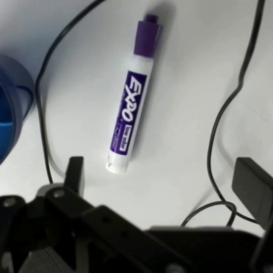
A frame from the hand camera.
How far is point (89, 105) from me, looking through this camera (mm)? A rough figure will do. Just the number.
226
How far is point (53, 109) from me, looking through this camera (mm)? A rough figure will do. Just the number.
224
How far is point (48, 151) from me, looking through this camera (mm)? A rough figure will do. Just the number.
234
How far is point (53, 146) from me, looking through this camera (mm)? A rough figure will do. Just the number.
233
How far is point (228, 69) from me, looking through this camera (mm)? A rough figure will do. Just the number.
229
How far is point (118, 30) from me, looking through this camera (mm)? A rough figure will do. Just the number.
213
